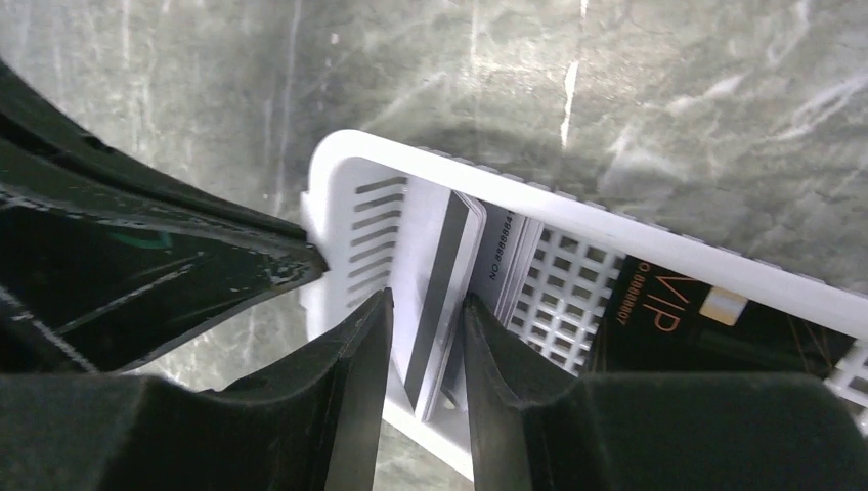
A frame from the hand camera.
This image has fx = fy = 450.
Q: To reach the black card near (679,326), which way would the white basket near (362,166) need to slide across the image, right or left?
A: right
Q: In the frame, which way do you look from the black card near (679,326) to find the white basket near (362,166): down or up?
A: up
